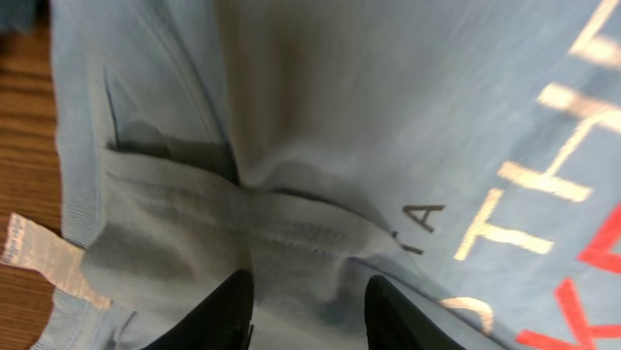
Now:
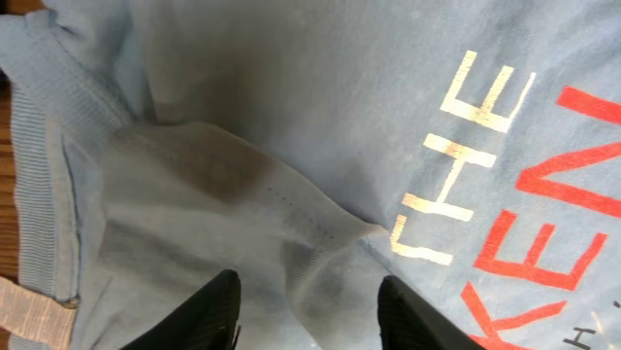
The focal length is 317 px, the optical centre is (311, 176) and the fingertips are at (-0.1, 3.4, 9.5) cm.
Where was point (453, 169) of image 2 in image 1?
[574, 133]
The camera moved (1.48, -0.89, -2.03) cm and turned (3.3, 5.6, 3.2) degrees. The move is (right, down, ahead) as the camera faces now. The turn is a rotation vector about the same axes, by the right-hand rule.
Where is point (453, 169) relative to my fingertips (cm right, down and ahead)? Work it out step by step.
In image 1: (574, 133)
Lens distortion: small
With the camera's turn undone = (574, 133) rotated by (-3.3, -5.6, -3.2) degrees = (522, 141)
Disparity in x = 522 - 453 = 69 px
Pixels from centre = 522 - 311 = 211 px
Depth = (focal length * move right - pixels from centre * move ahead) / disparity = (317 * 1.48 - 211 * (-2.03)) / 69 = (469.16 - (-428.33)) / 69 = 897.49 / 69 = 13.0 cm
Right of the camera = (x - centre x) * depth / focal length = (453 - 311) * 13.0 / 317 = 5.8 cm
Down from the camera = (y - centre y) * depth / focal length = (169 - 176) * 13.0 / 317 = -0.3 cm
From the fingertips = (right, down, depth) - fingertips = (5.8, -0.3, 13.0) - (-0.1, 3.4, 9.5) = (5.9, -3.7, 3.5) cm
Between the fingers? no
